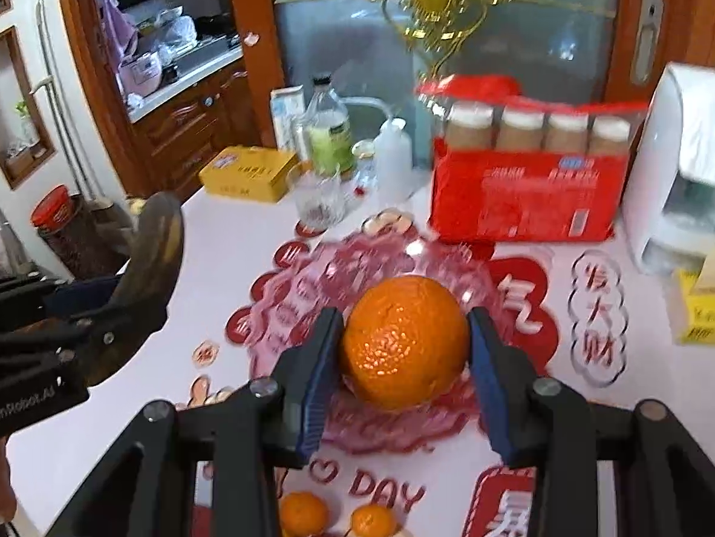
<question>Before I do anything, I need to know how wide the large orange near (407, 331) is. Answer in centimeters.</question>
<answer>4.0 cm</answer>
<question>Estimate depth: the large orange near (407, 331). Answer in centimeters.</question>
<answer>10.3 cm</answer>
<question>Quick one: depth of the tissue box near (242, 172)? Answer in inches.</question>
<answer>25.0 in</answer>
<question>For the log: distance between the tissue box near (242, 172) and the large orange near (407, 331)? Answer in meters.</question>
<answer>0.620 m</answer>
